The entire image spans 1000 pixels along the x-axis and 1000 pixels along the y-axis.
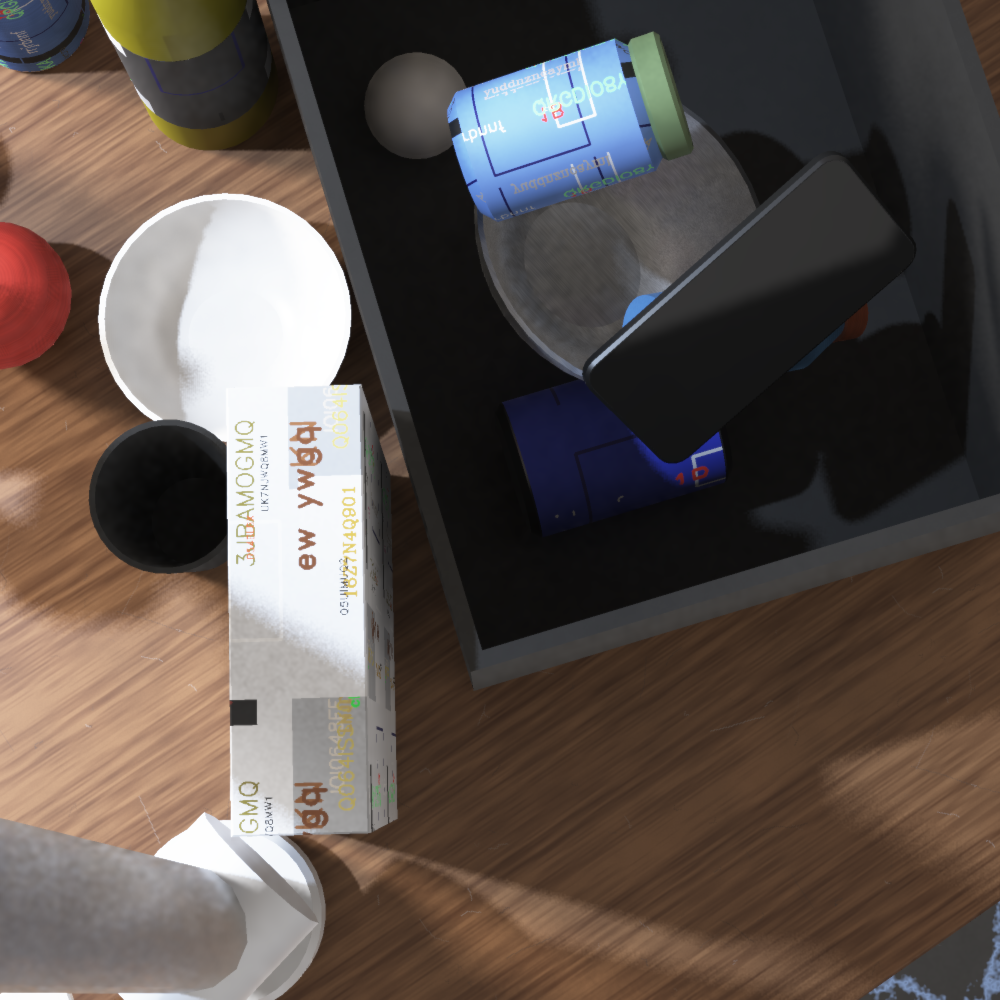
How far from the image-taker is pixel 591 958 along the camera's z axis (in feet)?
3.720

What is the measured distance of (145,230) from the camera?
1.128 m

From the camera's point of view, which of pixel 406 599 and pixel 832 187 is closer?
pixel 832 187

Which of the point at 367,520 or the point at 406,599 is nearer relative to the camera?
the point at 367,520

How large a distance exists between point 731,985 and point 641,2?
21.26 inches

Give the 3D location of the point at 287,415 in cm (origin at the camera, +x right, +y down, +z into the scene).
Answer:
(-8.8, -3.5, 89.2)

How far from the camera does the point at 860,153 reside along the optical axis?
1.187 metres

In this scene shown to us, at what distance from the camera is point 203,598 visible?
3.794ft

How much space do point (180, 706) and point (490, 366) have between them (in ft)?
0.815

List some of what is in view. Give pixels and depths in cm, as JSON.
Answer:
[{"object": "bowl", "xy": [221, 308], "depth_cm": 117.3}, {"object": "ball", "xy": [412, 104], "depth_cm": 113.1}]

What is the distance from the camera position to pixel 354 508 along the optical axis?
887 mm

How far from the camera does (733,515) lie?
3.809 ft

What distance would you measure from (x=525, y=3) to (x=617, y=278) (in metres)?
0.181

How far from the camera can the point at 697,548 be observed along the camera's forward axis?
115.9 centimetres

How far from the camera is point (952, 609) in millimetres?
1158

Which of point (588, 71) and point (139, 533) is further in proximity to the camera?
point (139, 533)

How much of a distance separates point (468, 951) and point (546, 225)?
1.261 ft

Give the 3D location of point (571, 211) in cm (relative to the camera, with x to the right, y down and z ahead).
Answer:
(3.8, -15.2, 112.6)
